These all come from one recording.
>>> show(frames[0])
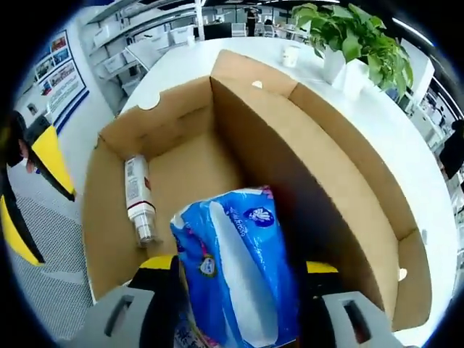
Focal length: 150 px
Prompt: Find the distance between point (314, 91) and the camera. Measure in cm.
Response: It's roughly 29.2 cm from the lens.

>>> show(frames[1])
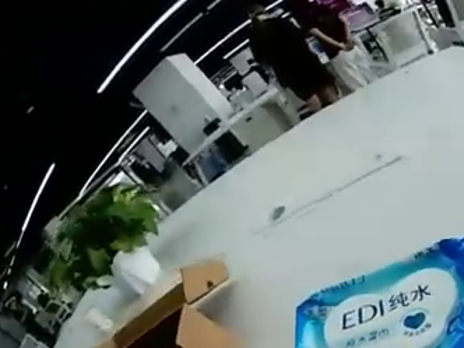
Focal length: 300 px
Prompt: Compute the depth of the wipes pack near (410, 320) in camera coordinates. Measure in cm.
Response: The depth is 15.1 cm.

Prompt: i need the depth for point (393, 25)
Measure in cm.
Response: Roughly 193.5 cm.

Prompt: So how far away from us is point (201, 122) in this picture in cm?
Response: The camera is 558.0 cm from point (201, 122).

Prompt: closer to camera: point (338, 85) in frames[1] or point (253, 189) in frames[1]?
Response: Point (253, 189) in frames[1] is nearer the lens.

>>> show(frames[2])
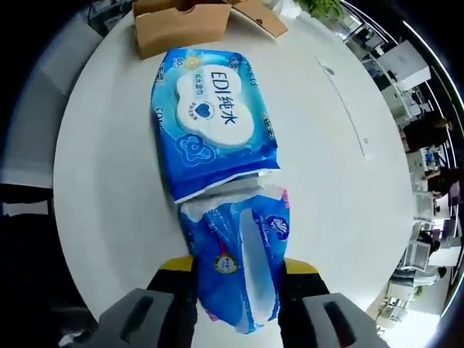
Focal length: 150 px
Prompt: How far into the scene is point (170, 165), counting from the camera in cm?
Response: That's 11.1 cm.

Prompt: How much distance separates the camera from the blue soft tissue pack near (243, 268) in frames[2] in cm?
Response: Around 9.2 cm.

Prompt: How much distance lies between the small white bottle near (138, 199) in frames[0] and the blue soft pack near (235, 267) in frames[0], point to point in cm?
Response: approx 13.4 cm

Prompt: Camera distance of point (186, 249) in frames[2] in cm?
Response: Roughly 14.2 cm.

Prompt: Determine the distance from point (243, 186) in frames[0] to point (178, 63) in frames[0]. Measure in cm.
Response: 63.4 cm or so.

